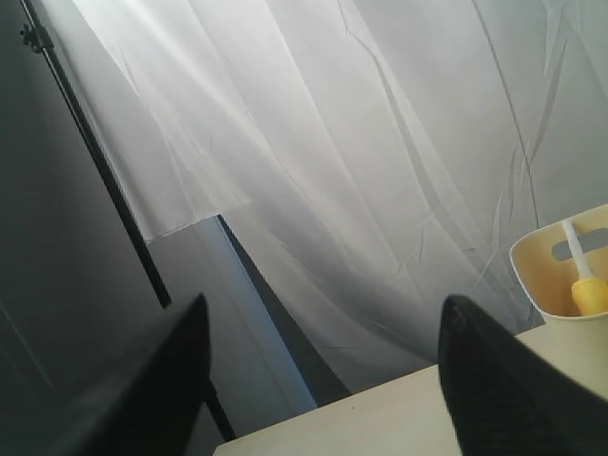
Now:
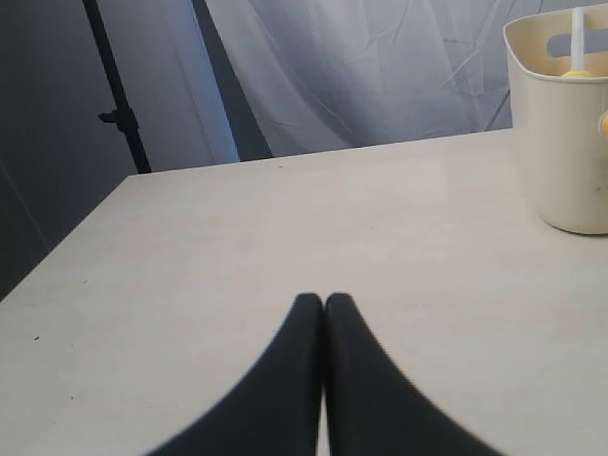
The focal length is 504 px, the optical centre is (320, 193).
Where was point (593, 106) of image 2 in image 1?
[604, 336]
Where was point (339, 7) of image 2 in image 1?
[366, 244]
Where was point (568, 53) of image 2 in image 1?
[571, 256]
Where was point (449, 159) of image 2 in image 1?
hidden
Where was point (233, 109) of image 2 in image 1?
[293, 343]
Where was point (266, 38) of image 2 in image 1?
[310, 279]
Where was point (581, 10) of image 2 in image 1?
[569, 222]
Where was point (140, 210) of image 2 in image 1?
out of view
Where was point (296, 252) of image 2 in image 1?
out of view
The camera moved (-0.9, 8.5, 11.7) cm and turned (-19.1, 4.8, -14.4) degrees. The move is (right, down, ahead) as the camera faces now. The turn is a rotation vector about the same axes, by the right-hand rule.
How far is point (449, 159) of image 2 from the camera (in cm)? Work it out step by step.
Same point in image 1: hidden, so can't triangulate
Depth ~ 61.8 cm
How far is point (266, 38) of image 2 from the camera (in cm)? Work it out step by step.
Same point in image 1: (310, 279)
Lens distortion: small
With the camera's turn undone = (310, 279) rotated by (19.1, -4.8, 14.4) degrees = (268, 100)
Parallax in y = 100 - 38 = 62 px
Pixels from centre = 100 - 193 = -93 px
Depth = (focal length * move down - pixels from centre * move ahead) / parallax = (504 * 8.5 - (-93) * 11.7) / 62 = (4284 - (-1088.1)) / 62 = 5372.1 / 62 = 86.6 cm
